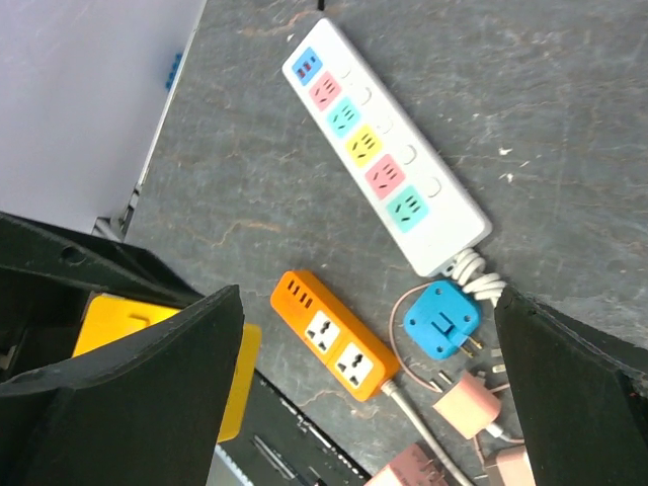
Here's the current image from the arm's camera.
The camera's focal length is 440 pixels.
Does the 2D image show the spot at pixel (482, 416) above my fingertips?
No.

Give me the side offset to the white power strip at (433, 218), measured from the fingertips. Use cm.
Roughly 6 centimetres right.

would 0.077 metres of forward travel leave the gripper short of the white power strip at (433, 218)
Yes

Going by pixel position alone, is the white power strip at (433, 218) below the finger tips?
No.

